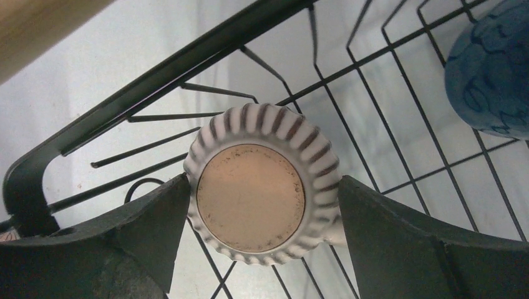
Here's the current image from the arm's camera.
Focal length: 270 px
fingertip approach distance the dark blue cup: 4.3 centimetres
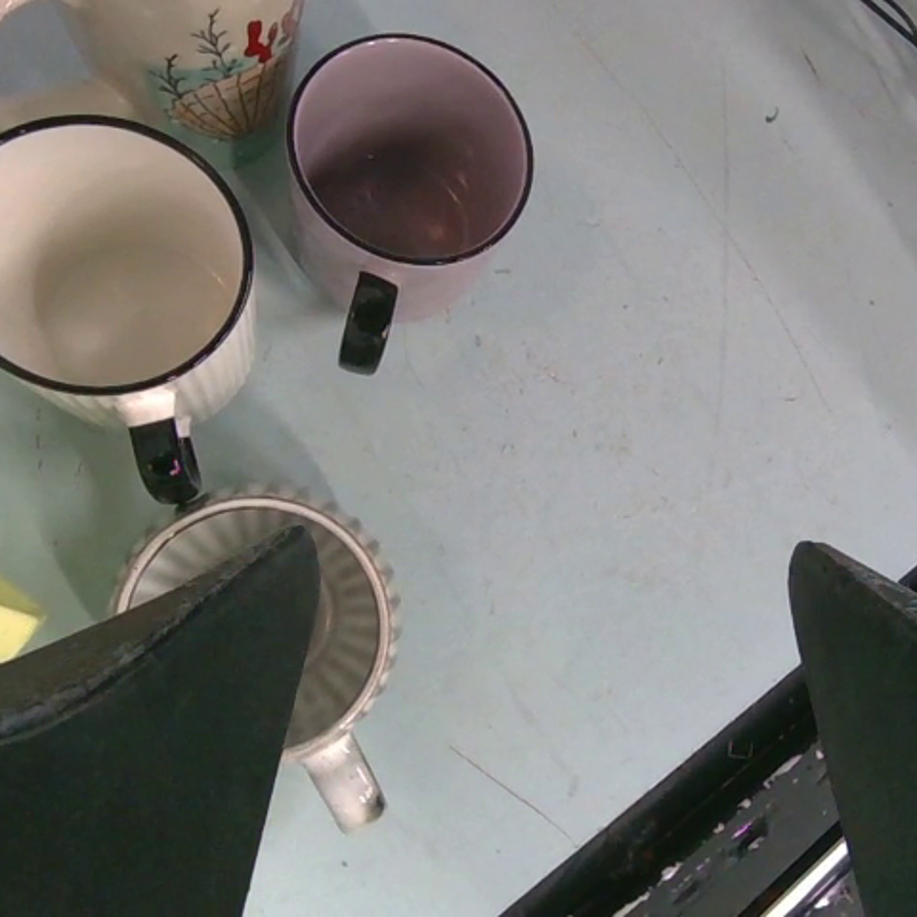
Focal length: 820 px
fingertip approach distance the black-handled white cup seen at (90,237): 17.8 centimetres
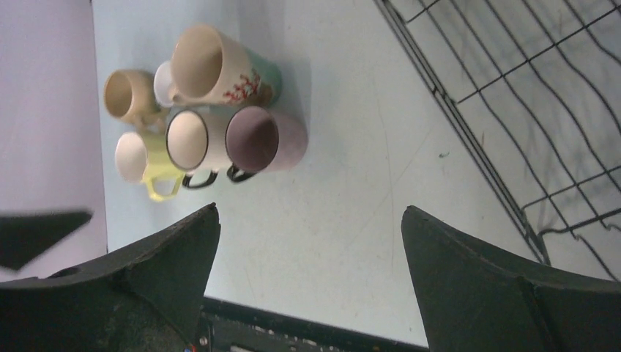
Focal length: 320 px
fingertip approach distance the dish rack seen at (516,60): 23.4 centimetres
